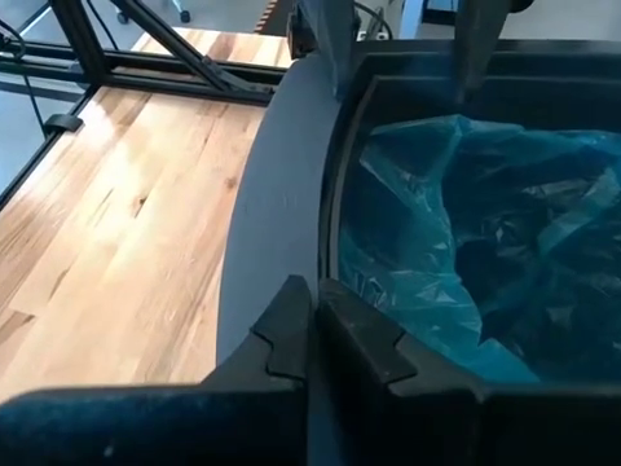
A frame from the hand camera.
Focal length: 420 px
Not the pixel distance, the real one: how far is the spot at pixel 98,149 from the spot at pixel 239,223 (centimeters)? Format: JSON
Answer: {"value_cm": 44.8}
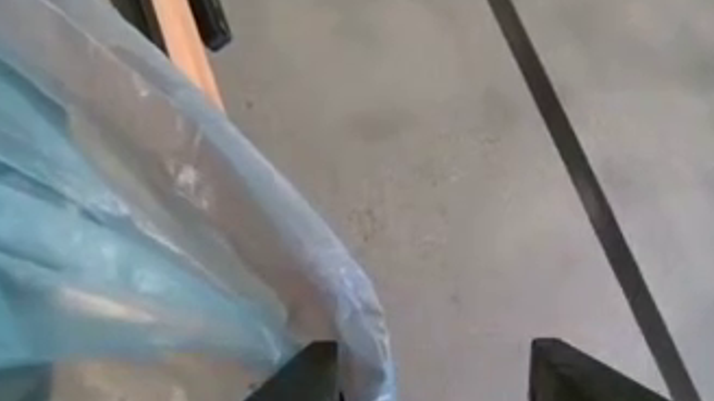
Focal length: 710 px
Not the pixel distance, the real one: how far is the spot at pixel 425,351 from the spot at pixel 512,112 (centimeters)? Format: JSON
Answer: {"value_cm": 65.4}
